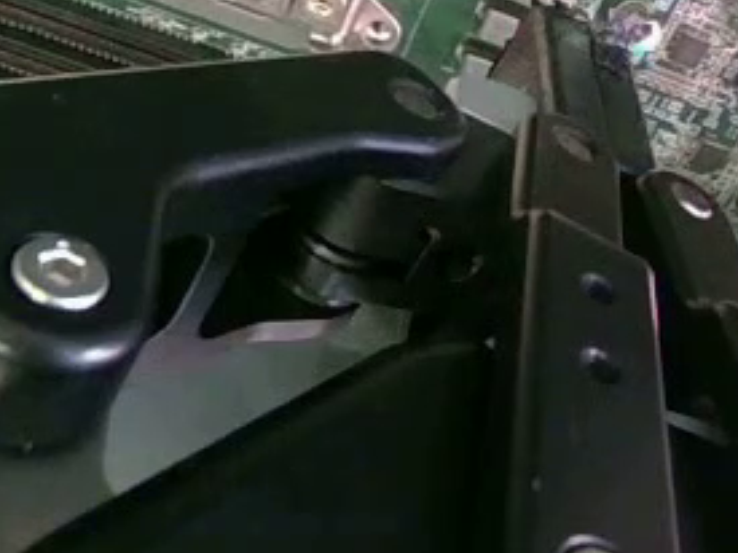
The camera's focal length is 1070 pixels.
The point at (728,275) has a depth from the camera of 11.1 centimetres.
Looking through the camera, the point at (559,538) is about 6.7 centimetres away.
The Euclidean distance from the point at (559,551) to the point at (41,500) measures 3.3 centimetres.
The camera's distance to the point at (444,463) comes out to 7.9 centimetres.
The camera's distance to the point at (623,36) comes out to 19.6 centimetres.
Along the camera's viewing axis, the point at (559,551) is 6.6 centimetres out.
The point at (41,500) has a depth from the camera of 7.3 centimetres.
